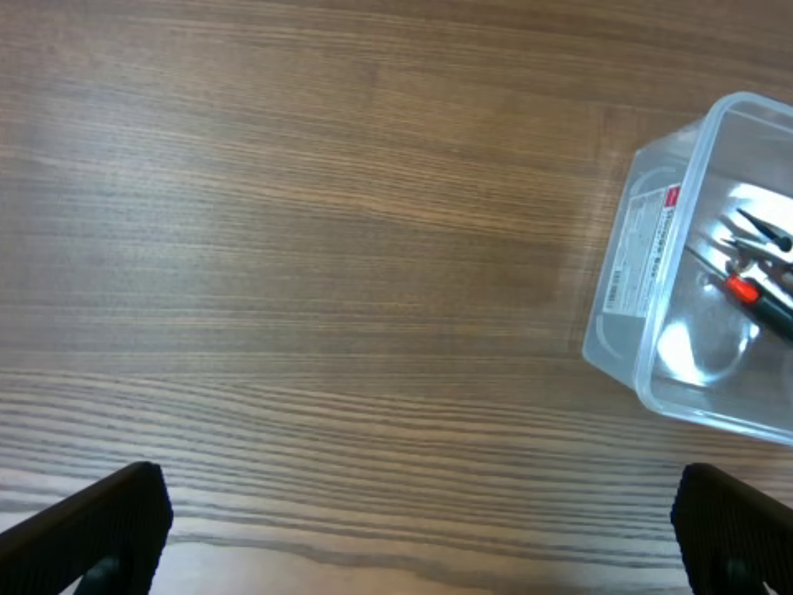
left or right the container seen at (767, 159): Right
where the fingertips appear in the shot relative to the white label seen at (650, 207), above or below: Below
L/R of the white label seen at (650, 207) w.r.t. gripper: Right
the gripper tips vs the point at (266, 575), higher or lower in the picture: Higher
